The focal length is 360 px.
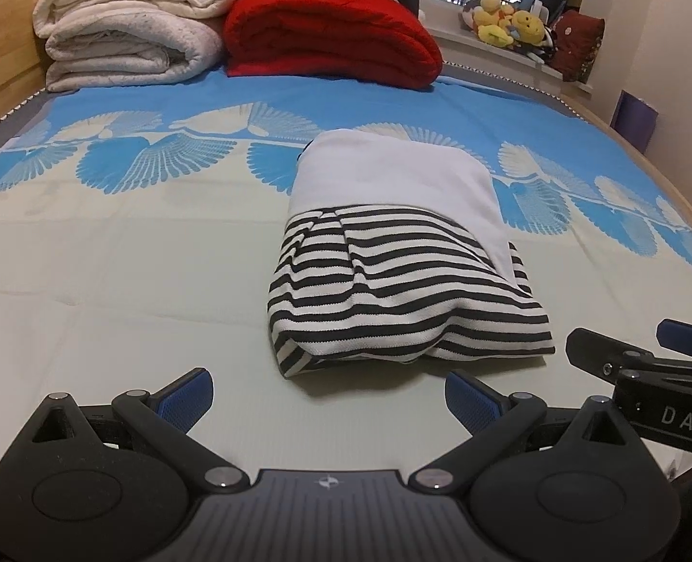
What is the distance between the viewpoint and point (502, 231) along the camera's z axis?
353mm

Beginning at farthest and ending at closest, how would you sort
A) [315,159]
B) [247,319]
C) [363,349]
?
1. [315,159]
2. [247,319]
3. [363,349]

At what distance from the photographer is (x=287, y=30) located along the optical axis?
0.705m

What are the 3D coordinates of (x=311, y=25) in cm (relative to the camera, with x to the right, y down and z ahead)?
(-7.6, -60.9, 69.7)

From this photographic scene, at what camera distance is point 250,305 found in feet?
1.026

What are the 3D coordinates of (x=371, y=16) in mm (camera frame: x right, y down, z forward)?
(68, -630, 686)

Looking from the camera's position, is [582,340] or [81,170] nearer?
[582,340]

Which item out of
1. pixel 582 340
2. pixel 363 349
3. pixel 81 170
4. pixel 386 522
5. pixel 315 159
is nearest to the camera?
pixel 386 522

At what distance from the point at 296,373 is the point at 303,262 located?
8.6 centimetres

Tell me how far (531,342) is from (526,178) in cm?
43.1

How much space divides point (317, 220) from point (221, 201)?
176 mm

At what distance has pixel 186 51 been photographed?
2.186 feet

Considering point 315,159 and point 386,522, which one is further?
point 315,159

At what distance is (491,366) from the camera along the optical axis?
30.0 centimetres

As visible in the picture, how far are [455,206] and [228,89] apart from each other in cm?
62.2

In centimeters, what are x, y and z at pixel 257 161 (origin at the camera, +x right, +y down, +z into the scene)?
(-12.5, -17.1, 48.4)

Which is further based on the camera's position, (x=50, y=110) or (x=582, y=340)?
(x=50, y=110)

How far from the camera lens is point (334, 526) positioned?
0.048 meters

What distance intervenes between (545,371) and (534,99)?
4.136 ft

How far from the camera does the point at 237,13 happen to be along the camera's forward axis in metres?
0.655

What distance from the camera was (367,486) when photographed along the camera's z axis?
5.8 cm

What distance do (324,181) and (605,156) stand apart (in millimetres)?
1020

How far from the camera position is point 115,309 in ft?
0.929
